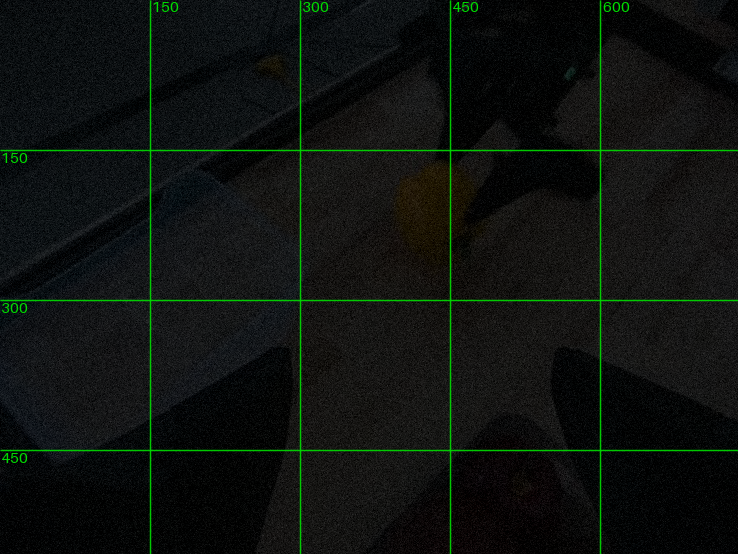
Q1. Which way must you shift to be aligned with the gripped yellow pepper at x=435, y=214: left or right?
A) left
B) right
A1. B)

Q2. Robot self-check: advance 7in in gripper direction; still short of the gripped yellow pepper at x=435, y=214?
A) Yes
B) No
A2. A)

